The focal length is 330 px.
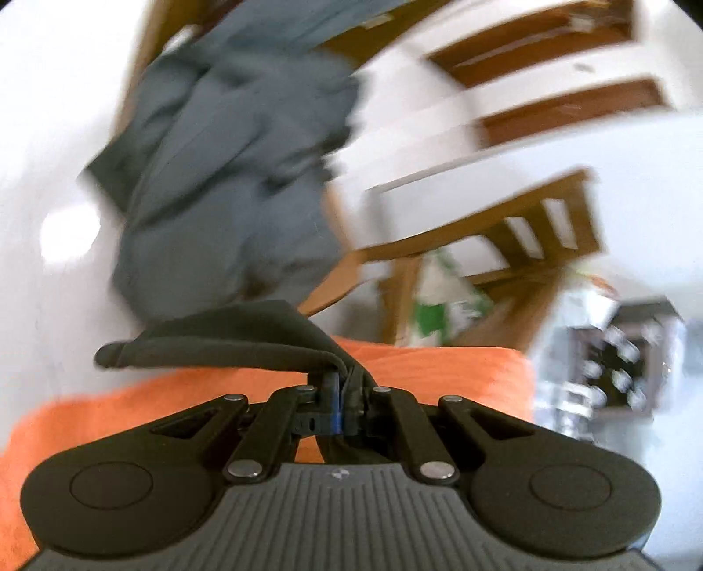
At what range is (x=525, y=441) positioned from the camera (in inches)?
2.49

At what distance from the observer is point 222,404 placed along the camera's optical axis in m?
0.09

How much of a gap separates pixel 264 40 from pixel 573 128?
984mm

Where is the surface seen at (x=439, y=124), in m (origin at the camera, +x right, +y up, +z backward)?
(0.682, 1.210, -2.033)

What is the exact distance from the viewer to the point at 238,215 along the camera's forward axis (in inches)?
15.23

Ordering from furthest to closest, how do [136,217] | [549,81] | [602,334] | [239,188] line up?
[549,81]
[602,334]
[239,188]
[136,217]

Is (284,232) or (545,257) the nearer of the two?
(284,232)

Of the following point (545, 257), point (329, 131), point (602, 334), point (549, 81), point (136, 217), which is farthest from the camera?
point (549, 81)

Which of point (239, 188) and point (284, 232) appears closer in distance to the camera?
point (239, 188)

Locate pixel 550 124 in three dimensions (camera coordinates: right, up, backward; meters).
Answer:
(1.925, 1.579, -2.300)

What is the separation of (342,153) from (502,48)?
252.1 centimetres

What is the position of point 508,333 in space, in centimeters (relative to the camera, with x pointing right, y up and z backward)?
(24.6, -5.8, -44.2)

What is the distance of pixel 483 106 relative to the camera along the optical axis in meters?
2.71

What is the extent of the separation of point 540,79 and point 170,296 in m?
3.44

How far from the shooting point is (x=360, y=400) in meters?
0.11

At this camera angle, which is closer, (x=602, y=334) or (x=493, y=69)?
(x=602, y=334)

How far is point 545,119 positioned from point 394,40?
2.86 m

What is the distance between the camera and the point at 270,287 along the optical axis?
1.627 ft

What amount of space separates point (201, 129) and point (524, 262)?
0.93 metres

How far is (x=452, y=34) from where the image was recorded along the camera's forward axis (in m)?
1.75

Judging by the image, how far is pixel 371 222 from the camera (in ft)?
4.54

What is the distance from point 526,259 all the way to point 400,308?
17.71 inches

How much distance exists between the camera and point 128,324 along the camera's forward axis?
2.320 ft
